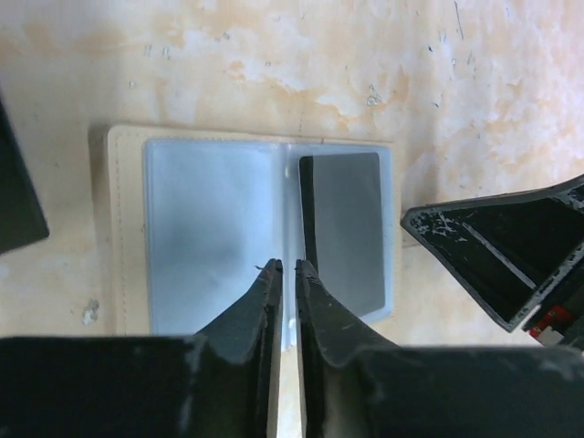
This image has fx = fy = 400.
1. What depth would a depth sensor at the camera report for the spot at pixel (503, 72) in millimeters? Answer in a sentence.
The depth is 297 mm.
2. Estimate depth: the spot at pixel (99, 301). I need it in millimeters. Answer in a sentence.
The camera is 144 mm from the spot at pixel (99, 301).
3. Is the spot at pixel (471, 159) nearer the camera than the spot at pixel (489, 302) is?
No
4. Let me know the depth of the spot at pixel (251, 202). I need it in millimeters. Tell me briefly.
171 mm.
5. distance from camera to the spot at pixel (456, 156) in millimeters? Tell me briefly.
About 269 mm.
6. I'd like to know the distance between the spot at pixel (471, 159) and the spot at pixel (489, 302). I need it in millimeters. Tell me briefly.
Around 129 mm, point to point.
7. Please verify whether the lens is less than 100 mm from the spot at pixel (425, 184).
No
